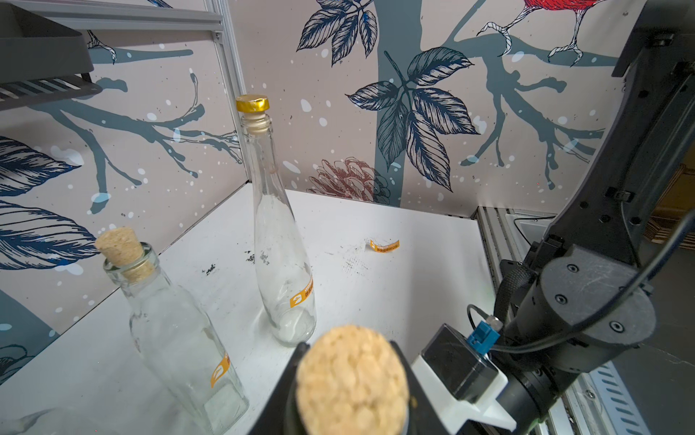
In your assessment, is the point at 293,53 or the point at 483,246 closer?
the point at 483,246

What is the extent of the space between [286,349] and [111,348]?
278 mm

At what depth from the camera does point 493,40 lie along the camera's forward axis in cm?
48.6

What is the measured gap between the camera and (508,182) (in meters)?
0.640

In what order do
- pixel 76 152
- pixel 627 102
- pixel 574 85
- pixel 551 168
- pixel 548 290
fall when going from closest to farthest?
pixel 548 290
pixel 627 102
pixel 76 152
pixel 574 85
pixel 551 168

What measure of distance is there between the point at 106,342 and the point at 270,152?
429mm

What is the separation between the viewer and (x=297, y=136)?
740 mm

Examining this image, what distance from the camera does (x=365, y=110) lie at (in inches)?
24.81

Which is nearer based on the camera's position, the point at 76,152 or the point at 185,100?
the point at 76,152

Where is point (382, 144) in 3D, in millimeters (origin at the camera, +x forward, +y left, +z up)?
(671, -100, 176)

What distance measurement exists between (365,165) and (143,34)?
56.1cm

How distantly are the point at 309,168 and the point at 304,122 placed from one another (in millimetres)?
138

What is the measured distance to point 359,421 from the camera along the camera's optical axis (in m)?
0.063

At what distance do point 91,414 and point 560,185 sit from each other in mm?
974

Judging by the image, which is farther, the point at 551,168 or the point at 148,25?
the point at 551,168

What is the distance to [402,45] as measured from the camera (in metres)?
0.528

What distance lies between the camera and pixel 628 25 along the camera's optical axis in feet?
1.425

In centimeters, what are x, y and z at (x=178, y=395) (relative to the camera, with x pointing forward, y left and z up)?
(23.0, 15.8, -16.1)

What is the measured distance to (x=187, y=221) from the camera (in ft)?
2.137

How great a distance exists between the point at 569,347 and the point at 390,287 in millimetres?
327

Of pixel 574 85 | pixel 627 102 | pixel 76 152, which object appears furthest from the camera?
pixel 574 85

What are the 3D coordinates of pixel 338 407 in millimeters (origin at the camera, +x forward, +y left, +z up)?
(65, 2, -48)

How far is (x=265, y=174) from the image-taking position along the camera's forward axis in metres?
0.257
